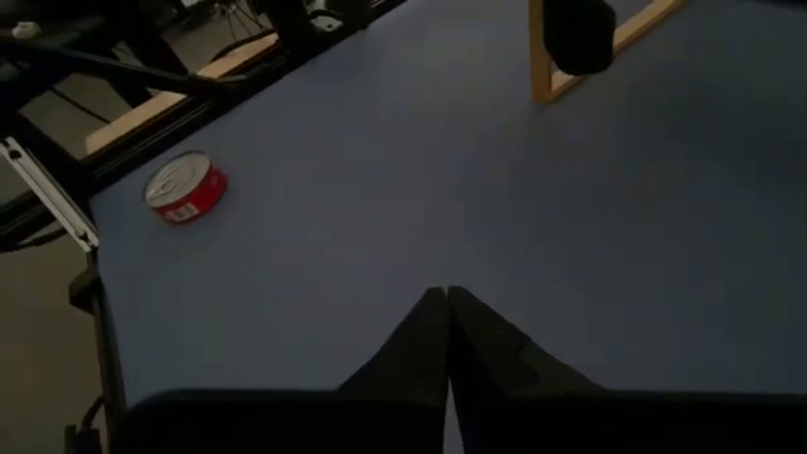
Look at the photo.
> distance from camera to the red-labelled can (centimetres)?
44.0
> What's the actual width across the red-labelled can (centimetres)?
7.9
